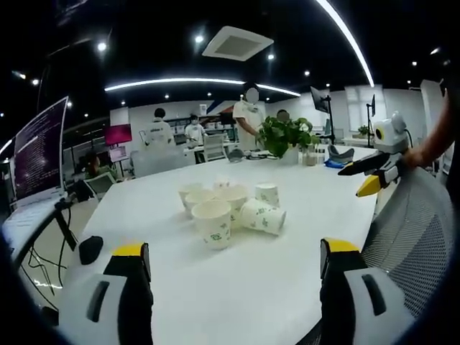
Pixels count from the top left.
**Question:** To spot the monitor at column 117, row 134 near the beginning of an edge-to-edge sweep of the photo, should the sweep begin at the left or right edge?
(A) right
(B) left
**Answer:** (B)

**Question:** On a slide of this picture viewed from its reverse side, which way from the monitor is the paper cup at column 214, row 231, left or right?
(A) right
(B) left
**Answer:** (B)

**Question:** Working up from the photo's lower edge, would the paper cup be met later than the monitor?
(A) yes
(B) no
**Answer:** (B)

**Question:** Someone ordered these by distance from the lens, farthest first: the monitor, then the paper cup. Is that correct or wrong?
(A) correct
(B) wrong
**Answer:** (A)

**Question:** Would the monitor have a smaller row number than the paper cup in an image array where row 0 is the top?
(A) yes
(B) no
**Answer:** (A)

